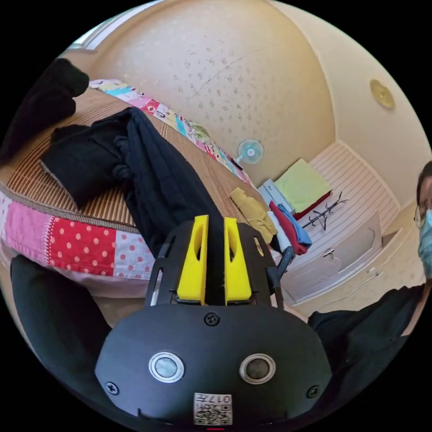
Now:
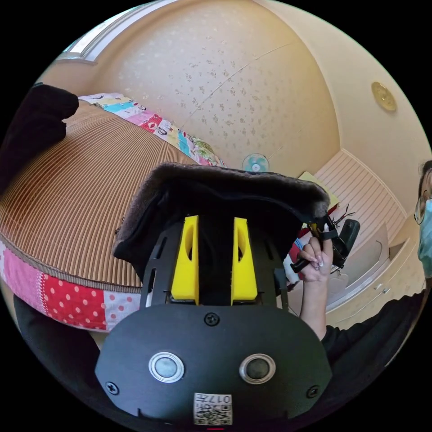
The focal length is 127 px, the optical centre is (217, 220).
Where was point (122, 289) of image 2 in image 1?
[134, 230]
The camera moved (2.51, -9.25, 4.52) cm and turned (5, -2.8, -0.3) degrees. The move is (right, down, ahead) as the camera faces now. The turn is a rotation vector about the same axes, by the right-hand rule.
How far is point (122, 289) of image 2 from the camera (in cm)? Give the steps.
Same point in image 1: (134, 230)
Lens distortion: too large to triangulate
Depth: about 18.4 cm
